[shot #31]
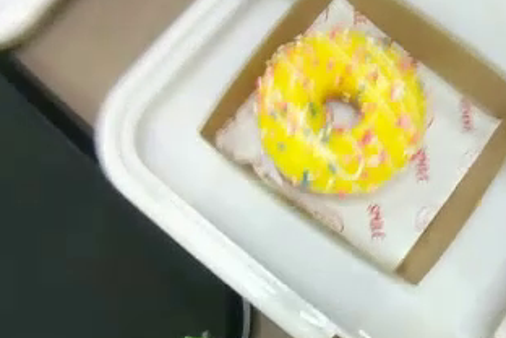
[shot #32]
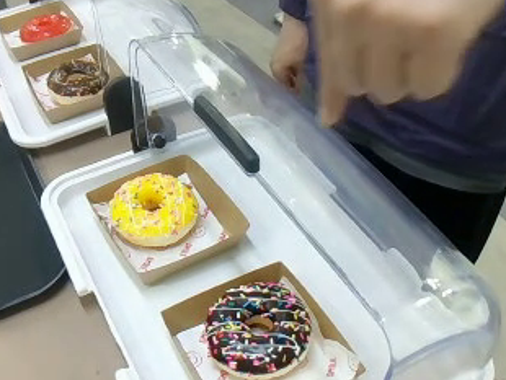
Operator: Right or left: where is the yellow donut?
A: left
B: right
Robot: A
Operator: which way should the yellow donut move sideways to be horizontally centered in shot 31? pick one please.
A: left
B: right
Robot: A
